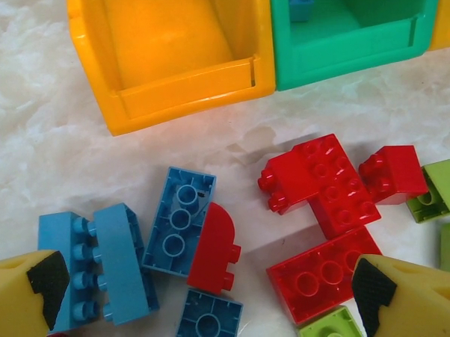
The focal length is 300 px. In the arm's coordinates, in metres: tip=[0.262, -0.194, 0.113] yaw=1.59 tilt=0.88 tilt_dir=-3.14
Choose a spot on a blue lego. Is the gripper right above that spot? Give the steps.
Blue lego: pixel (188, 190)
Going straight down, the gripper lands at: (205, 278)
Offset right in the picture ≈ -0.011 m
Offset up in the picture ≈ 0.053 m
Picture right, in the arm's axes = (cos(yaw), sin(yaw)) = (cos(1.59), sin(1.59)) = (-0.019, 1.000)
Picture up, in the arm's axes = (-sin(yaw), cos(yaw)) = (-1.000, -0.019)
Move = offset right · picture right + offset up · picture up = -0.011 · (-0.019, 1.000) + 0.053 · (-1.000, -0.019) = (-0.053, -0.012) m
Target = tip + move = (0.262, -0.194) + (-0.053, -0.012) = (0.209, -0.206) m
Length of the move = √((-0.053)² + (-0.012)²) = 0.054 m
Lined up (within 0.02 m)? 0.054 ≥ 0.02, so no
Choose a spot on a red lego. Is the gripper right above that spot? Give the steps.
Red lego: pixel (312, 281)
Going straight down, the gripper lands at: (205, 278)
Offset right in the picture ≈ 0.062 m
Offset up in the picture ≈ -0.001 m
Picture right, in the arm's axes = (cos(yaw), sin(yaw)) = (cos(1.59), sin(1.59)) = (-0.019, 1.000)
Picture up, in the arm's axes = (-sin(yaw), cos(yaw)) = (-1.000, -0.019)
Move = offset right · picture right + offset up · picture up = 0.062 · (-0.019, 1.000) + (-0.001) · (-1.000, -0.019) = (0.000, 0.062) m
Target = tip + move = (0.262, -0.194) + (0.000, 0.062) = (0.262, -0.132) m
Length of the move = √(0.000² + 0.062²) = 0.062 m
Lined up (within 0.02 m)? 0.062 ≥ 0.02, so no
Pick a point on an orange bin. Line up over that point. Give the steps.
Orange bin: pixel (170, 48)
Going straight down, the gripper lands at: (205, 278)
Offset right in the picture ≈ -0.031 m
Offset up in the picture ≈ 0.190 m
Picture right, in the arm's axes = (cos(yaw), sin(yaw)) = (cos(1.59), sin(1.59)) = (-0.019, 1.000)
Picture up, in the arm's axes = (-sin(yaw), cos(yaw)) = (-1.000, -0.019)
Move = offset right · picture right + offset up · picture up = -0.031 · (-0.019, 1.000) + 0.190 · (-1.000, -0.019) = (-0.189, -0.035) m
Target = tip + move = (0.262, -0.194) + (-0.189, -0.035) = (0.073, -0.229) m
Length of the move = √((-0.189)² + (-0.035)²) = 0.192 m
Already lined up (within 0.02 m)? 0.192 ≥ 0.02, so no
